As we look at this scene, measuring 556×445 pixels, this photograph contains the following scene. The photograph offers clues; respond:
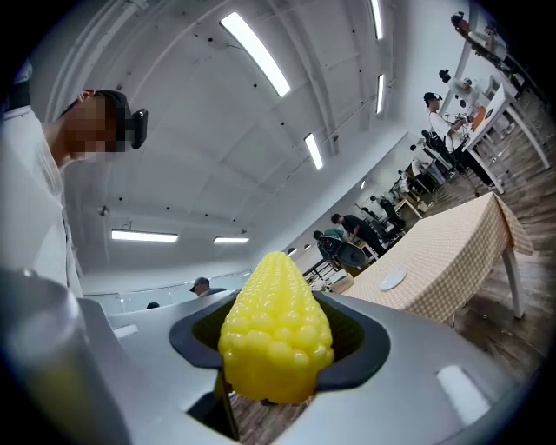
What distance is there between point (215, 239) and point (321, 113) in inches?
161.03

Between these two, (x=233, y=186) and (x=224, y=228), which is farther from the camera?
(x=224, y=228)

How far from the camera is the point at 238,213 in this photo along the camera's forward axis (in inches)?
166.13

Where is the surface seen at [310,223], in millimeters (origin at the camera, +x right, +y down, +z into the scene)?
(1106, -49, 4391)

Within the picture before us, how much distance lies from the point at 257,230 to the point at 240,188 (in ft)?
7.535

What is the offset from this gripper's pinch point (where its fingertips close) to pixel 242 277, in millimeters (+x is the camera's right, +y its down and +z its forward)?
(-1276, 1850, 4366)

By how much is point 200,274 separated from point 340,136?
5.975 m

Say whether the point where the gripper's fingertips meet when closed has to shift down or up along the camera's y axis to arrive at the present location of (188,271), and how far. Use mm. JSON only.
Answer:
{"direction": "down", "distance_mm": 1228}

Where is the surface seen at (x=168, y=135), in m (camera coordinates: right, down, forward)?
(-1.825, -1.508, 1.543)

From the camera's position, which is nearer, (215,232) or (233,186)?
(233,186)

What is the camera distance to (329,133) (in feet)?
10.379

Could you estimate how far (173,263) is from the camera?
2.891m

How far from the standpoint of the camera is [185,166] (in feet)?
7.038

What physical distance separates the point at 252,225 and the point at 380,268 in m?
4.725

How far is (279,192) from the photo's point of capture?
14.969ft

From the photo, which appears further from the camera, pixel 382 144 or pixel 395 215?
pixel 382 144

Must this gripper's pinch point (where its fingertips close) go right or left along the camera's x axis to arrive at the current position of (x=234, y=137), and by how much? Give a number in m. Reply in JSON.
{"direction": "left", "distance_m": 0.885}

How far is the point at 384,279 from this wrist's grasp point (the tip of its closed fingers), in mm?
824

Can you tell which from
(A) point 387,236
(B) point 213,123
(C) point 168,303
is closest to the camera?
(B) point 213,123

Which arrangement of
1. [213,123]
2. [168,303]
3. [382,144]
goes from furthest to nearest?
[382,144] > [168,303] > [213,123]

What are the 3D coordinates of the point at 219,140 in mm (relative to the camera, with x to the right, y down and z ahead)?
(-1151, -1662, 2170)

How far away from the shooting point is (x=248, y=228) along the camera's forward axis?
4.995 meters

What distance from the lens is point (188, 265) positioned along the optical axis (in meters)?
3.232

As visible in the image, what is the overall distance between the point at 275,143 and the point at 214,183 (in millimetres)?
1802

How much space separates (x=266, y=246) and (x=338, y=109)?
5091 mm

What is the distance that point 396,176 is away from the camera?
185.26 inches

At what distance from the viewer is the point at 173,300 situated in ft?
7.590
